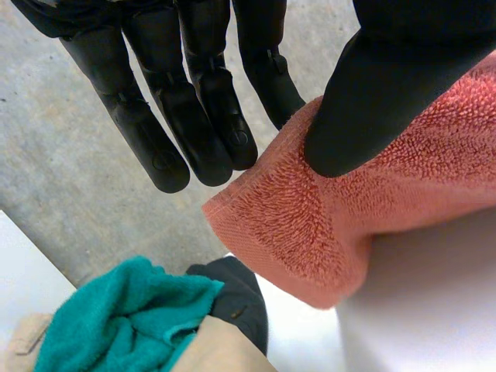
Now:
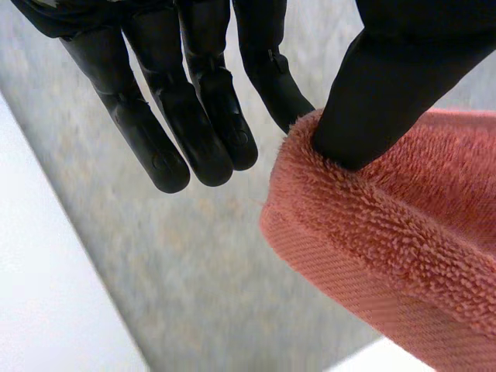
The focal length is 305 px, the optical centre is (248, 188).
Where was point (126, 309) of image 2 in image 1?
[10, 202]
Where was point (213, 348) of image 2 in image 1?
[123, 231]
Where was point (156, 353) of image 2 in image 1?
[57, 245]
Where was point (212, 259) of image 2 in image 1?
[105, 133]
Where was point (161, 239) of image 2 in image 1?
[36, 115]
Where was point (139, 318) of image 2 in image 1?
[29, 211]
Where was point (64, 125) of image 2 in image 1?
out of view
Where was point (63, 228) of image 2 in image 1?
out of view
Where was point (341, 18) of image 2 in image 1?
out of view
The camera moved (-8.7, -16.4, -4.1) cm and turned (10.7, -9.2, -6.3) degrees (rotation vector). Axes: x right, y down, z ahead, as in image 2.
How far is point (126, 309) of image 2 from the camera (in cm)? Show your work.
Match in image 1: (10, 202)
Lens distortion: small
With the camera's turn undone = (10, 202) rotated by (-10.7, 9.2, 6.3) degrees = (74, 234)
Shift in y = 234 - 309 = -75 px
Pixels from centre = 234 - 188 = 46 px
Depth = (focal length * move down - pixels from centre * move ahead) / shift = (305 * (-16.4) - 46 * (-4.1)) / (-75) = (-5002 - (-188.6)) / (-75) = -4813.4 / (-75) = 64.2 cm
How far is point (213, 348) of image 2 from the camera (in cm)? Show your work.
Match in image 1: (123, 231)
Lens distortion: small
With the camera's turn undone = (123, 231) rotated by (-10.7, 9.2, 6.3) degrees = (166, 276)
Shift in y = 276 - 348 = -72 px
Pixels from centre = 276 - 188 = 88 px
Depth = (focal length * move down - pixels from centre * move ahead) / shift = (305 * (-16.4) - 88 * (-4.1)) / (-72) = (-5002 - (-360.8)) / (-72) = -4641.2 / (-72) = 64.5 cm
